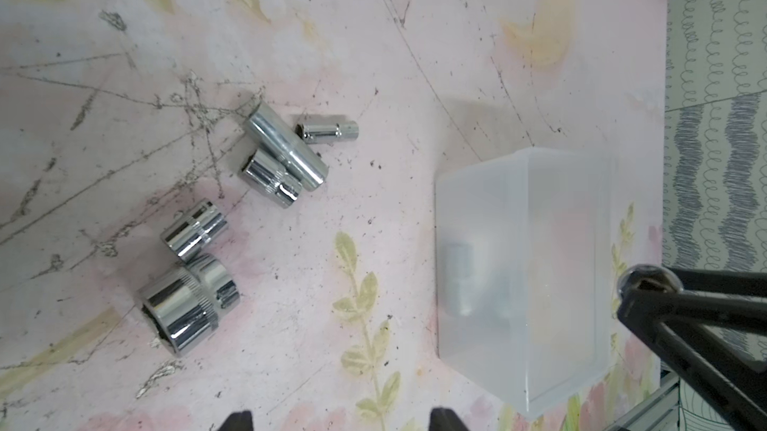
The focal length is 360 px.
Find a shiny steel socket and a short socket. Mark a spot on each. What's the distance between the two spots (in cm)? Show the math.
Shiny steel socket: at (264, 124), depth ≈ 17.2 cm
Short socket: at (264, 173), depth ≈ 17.2 cm
Offset across the image ≈ 2.2 cm
Depth offset = 17.2 - 17.2 = 0.0 cm
Straight-line distance = √(offset across the image² + depth offset²) = √(2.2² + 0.0²) = 2.2 cm
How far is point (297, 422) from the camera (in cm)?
20.2
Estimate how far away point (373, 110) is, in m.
0.227
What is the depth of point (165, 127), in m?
0.162
